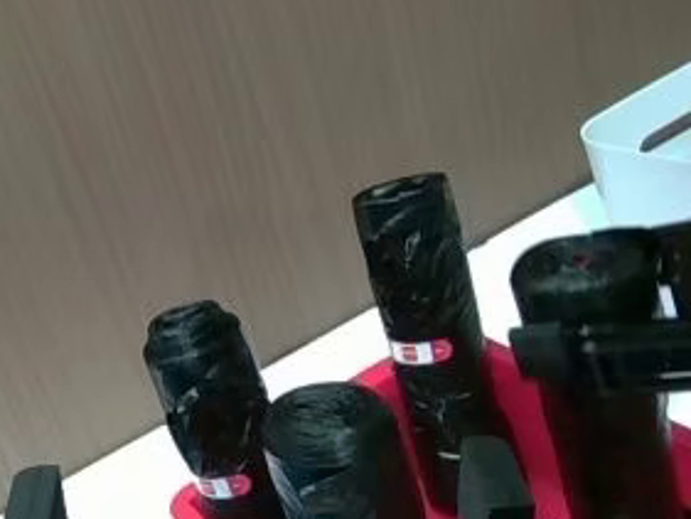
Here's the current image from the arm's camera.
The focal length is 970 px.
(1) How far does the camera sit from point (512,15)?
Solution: About 69.9cm
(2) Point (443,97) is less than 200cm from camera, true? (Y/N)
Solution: Y
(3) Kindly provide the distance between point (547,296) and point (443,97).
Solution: About 36.5cm
